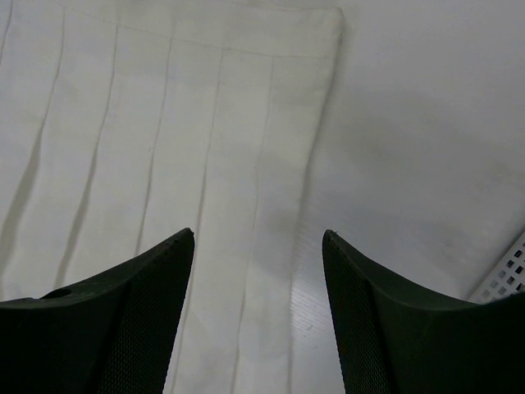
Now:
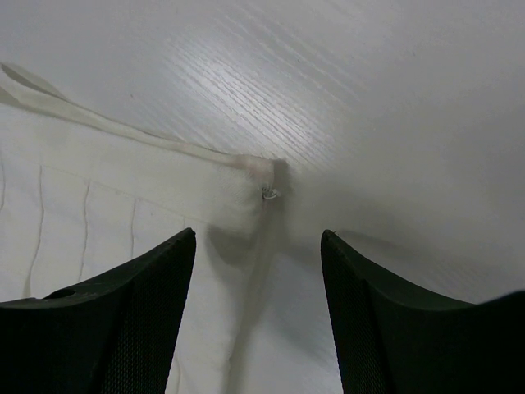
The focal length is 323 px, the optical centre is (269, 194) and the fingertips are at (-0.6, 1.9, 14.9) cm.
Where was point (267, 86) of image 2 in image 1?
out of view
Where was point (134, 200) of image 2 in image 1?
[221, 51]
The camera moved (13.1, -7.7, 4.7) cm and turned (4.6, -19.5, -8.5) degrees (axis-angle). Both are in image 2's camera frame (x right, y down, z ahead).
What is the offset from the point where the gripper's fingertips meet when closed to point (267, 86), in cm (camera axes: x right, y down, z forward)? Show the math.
Match in image 1: out of view, so can't triangulate
Depth by eye: about 15.4 cm
Right of the camera = (x - centre x) * depth / focal length = (267 - 269) * 15.4 / 323 = -0.1 cm
Down from the camera = (y - centre y) * depth / focal length = (86 - 194) * 15.4 / 323 = -5.1 cm
Offset = (right, down, depth) - fingertips = (-0.1, -5.1, 15.4) - (-0.6, 1.9, 14.9) = (0.5, -7.0, 0.5) cm
Between the fingers? no
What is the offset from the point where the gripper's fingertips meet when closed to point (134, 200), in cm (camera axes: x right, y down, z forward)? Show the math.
Match in image 1: (221, 51)
Lens distortion: small
With the camera's turn undone = (221, 51) rotated by (-4.6, 19.5, 8.5) degrees = (351, 82)
Parallax in x = 351 - 134 = 217 px
Pixels from centre = 351 - 269 = 82 px
Depth = (focal length * move right - pixels from centre * move ahead) / parallax = (323 * 13.1 - 82 * 4.7) / 217 = (4231.3 - 385.4) / 217 = 3845.9 / 217 = 17.7 cm
Right of the camera = (x - centre x) * depth / focal length = (134 - 269) * 17.7 / 323 = -7.4 cm
Down from the camera = (y - centre y) * depth / focal length = (200 - 194) * 17.7 / 323 = 0.3 cm
Offset = (right, down, depth) - fingertips = (-7.4, 0.3, 17.7) - (-0.6, 1.9, 14.9) = (-6.8, -1.6, 2.8) cm
Between the fingers? no
